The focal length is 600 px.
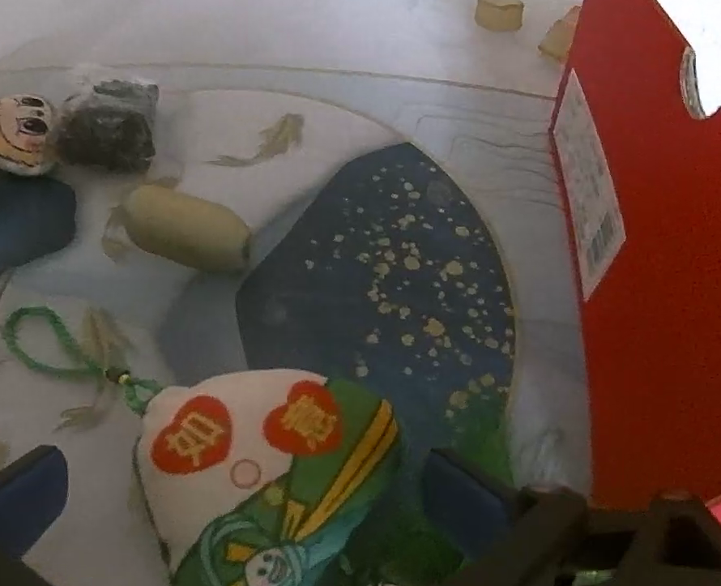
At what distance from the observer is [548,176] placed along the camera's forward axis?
0.271 metres

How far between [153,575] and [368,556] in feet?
0.207

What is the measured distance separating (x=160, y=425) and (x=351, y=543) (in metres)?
0.067

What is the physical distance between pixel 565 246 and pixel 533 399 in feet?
0.249

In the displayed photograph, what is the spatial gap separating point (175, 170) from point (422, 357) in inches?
5.28

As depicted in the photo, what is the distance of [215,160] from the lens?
10.13 inches

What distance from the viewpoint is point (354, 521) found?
0.480 ft

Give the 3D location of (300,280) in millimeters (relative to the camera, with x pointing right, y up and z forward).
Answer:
(-22, 4, 222)

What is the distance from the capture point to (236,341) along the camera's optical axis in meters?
0.205

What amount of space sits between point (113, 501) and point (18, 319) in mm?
84

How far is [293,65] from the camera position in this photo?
0.306 metres

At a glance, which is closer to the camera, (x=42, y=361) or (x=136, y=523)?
(x=136, y=523)

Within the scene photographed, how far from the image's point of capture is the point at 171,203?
0.694 ft

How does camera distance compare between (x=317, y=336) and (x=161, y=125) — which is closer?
(x=317, y=336)

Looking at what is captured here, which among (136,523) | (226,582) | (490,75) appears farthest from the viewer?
(490,75)

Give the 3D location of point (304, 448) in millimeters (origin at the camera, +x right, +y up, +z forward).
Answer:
(-13, -37, 142)

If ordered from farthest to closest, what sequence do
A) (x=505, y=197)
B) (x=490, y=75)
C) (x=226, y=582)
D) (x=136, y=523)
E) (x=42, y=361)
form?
(x=490, y=75) > (x=505, y=197) > (x=42, y=361) > (x=136, y=523) > (x=226, y=582)

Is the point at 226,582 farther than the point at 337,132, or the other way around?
the point at 337,132

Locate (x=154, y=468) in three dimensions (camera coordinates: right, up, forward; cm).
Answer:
(-5.0, -4.3, 13.8)

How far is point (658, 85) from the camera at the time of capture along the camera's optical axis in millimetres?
168

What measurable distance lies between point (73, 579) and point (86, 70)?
0.269 metres

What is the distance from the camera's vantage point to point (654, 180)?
0.170m

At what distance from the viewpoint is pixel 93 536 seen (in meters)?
0.159
